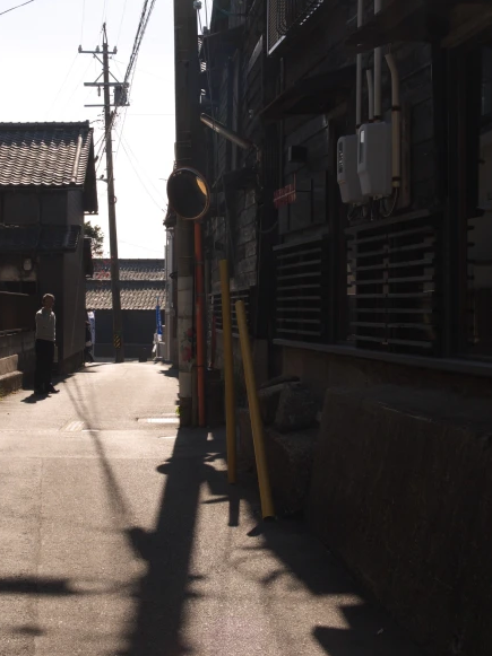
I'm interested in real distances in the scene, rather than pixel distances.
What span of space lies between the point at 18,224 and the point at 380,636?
83.3 ft

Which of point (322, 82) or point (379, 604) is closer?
point (379, 604)

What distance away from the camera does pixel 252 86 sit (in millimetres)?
14474

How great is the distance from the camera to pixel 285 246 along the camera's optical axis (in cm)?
1036

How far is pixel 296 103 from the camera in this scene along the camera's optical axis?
879 cm

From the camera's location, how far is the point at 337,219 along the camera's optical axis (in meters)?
9.04

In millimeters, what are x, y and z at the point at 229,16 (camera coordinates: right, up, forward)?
(-341, 6305, 18793)

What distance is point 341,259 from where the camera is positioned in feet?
29.5

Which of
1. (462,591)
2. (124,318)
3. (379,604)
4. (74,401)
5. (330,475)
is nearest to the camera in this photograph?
(462,591)

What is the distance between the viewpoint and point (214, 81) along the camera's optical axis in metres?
20.4

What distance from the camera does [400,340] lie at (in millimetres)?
6700

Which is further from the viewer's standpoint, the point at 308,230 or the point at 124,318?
the point at 124,318

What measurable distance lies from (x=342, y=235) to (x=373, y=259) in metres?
1.40

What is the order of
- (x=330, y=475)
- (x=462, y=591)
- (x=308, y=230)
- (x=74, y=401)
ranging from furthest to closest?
(x=74, y=401) → (x=308, y=230) → (x=330, y=475) → (x=462, y=591)

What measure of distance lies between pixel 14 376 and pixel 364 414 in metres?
13.6

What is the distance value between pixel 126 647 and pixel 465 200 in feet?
11.9

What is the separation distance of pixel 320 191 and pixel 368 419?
4.51 meters

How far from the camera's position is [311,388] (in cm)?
871

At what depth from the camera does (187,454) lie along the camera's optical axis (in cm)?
977

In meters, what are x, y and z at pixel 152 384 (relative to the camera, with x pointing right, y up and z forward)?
(-2.17, -1.31, 21.74)

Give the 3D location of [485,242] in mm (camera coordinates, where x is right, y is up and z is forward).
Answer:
(1531, 550, 6021)

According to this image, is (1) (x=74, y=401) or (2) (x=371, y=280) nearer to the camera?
(2) (x=371, y=280)

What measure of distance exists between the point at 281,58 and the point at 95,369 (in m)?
21.7
